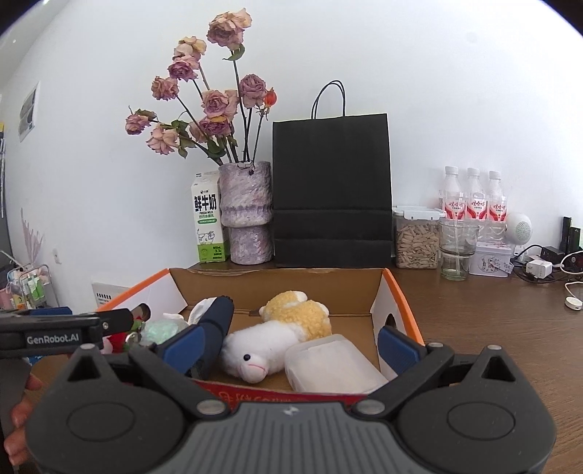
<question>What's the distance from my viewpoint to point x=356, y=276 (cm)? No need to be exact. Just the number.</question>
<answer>35</answer>
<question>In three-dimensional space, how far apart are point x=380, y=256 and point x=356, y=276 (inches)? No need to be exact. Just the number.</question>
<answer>9</answer>
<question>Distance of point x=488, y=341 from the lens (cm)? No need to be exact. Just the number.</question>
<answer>26</answer>
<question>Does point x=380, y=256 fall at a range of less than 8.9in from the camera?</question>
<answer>no</answer>
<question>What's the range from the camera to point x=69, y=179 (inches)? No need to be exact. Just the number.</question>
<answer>36</answer>
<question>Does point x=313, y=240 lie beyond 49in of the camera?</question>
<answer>no</answer>
